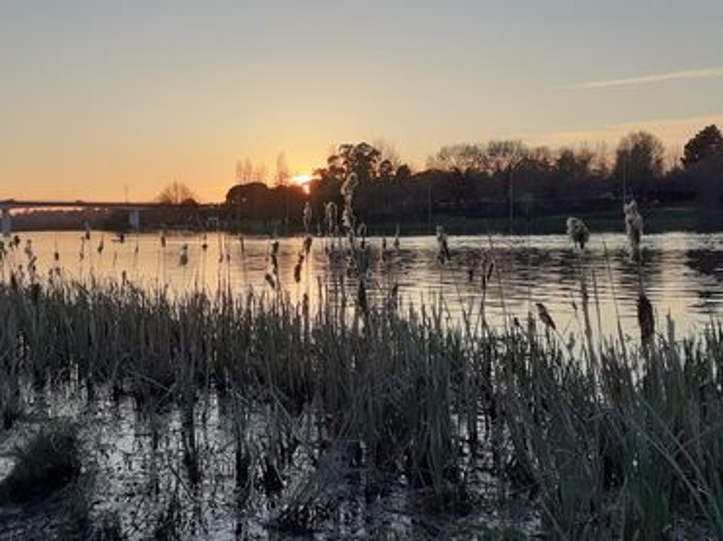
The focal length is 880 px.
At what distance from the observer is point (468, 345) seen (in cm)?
656

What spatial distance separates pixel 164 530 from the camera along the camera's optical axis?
4734 millimetres

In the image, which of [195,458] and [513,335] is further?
[513,335]

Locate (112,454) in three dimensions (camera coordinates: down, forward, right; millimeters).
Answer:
(1358, 6343, -1835)

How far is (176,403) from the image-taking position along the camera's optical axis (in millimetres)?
7970

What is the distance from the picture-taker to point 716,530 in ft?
12.7

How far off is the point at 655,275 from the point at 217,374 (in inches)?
732

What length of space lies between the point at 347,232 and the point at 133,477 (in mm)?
2745

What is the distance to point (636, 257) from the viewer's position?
16.4ft

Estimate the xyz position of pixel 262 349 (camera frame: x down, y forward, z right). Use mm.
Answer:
(753, 8332, -949)

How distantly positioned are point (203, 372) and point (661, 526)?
545 centimetres

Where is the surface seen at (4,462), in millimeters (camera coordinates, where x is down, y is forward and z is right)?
(1378, 6112, -2554)

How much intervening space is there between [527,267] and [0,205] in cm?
5210

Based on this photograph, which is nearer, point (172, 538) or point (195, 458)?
point (172, 538)

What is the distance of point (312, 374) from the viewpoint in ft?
23.9

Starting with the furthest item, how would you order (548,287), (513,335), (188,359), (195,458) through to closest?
(548,287), (188,359), (513,335), (195,458)

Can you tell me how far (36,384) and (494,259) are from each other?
5.35 m

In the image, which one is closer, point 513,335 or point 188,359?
point 513,335

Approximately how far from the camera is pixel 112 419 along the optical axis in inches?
296

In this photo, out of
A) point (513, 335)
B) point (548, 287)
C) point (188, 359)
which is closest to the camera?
point (513, 335)

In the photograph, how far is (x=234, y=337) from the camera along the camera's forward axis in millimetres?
8589

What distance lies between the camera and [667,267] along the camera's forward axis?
27273mm

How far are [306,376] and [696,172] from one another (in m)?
81.0
